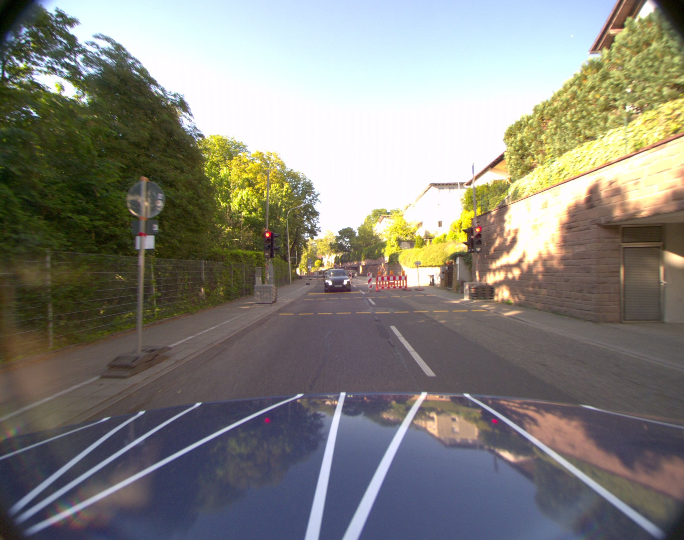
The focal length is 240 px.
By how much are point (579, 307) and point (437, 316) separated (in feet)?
11.8

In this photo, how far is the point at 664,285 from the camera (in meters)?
5.90

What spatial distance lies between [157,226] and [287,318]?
17.2 ft

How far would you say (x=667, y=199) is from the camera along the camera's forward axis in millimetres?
4625

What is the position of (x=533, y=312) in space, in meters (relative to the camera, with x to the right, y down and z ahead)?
(6.31, 1.33, 7.99)

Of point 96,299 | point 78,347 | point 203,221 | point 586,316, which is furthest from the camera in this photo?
point 203,221

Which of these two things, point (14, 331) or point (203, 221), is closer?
point (14, 331)

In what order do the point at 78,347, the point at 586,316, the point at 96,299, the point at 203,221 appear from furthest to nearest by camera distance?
the point at 203,221
the point at 586,316
the point at 96,299
the point at 78,347

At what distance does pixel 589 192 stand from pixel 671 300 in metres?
3.28

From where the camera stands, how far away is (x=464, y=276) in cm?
1357

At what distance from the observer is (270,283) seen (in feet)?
60.6

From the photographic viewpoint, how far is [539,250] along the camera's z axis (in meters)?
7.71

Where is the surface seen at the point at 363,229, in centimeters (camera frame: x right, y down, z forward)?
(450, -969, 5395)

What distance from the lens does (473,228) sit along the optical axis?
1043 centimetres

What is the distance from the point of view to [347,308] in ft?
33.9

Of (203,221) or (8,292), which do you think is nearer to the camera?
(8,292)

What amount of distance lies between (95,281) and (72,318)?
1055 millimetres

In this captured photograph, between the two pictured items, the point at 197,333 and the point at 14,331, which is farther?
the point at 197,333

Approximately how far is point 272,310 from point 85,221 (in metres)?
6.04

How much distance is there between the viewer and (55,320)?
4.59 metres

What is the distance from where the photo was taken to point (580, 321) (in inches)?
253

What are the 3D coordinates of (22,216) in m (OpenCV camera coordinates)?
(-6.00, -1.05, 4.50)

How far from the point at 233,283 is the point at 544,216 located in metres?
12.9
